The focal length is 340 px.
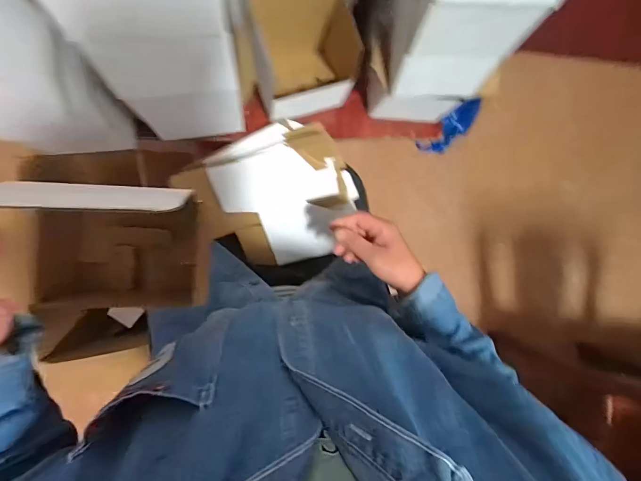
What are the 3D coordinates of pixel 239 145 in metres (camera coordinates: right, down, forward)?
(-0.121, -0.141, 0.511)

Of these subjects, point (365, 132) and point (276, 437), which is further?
point (365, 132)

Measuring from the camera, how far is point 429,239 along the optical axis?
4.413 ft

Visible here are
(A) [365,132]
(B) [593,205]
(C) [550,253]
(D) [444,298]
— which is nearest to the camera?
(D) [444,298]

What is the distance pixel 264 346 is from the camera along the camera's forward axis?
32.4 centimetres

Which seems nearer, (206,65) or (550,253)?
(206,65)

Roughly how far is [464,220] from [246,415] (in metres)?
1.20

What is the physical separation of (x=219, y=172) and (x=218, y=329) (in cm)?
25.6

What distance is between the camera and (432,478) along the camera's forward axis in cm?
19.3

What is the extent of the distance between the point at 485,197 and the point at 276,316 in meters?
1.13

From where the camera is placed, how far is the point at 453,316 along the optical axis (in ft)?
1.43

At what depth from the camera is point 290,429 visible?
24.9 centimetres

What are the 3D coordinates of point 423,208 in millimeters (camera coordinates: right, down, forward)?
(399, -124, 1331)

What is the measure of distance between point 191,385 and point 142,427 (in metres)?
0.05

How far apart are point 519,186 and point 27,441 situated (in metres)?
1.43

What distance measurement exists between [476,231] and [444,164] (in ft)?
0.90

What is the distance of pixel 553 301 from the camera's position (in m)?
1.28

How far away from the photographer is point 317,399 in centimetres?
25.9

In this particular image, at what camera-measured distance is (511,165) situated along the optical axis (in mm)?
1260

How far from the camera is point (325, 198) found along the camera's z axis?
545 mm

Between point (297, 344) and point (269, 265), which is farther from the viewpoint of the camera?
point (269, 265)

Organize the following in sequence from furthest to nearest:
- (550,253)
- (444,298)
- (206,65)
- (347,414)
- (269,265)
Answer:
(550,253) > (269,265) > (444,298) > (206,65) > (347,414)

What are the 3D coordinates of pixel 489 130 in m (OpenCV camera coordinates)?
(0.630, -0.410, 1.275)
